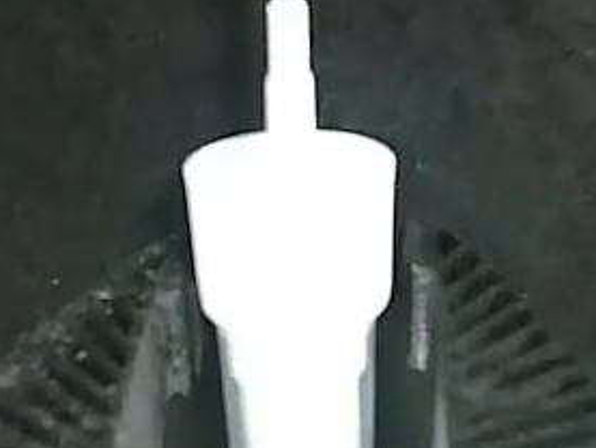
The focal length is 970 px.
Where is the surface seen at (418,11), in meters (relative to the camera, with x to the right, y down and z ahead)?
(0.015, -0.027, 0.122)

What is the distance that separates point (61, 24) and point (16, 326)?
1.73 inches

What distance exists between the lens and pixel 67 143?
0.127 meters

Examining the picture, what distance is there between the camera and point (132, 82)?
0.125m

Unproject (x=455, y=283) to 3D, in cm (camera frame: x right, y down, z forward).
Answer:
(1.9, 0.7, 11.7)

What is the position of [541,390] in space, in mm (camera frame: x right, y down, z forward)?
(24, 17, 100)

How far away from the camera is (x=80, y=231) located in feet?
0.432

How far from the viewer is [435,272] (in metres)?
0.119

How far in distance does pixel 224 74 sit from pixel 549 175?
0.149 ft

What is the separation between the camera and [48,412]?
10.1 centimetres

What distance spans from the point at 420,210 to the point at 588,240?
0.078 ft

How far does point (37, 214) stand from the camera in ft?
0.428

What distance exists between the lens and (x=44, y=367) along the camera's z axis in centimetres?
10.5

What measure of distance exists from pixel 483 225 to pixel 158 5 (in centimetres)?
5.3

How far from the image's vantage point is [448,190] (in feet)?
0.436

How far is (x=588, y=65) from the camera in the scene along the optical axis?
5.02 inches
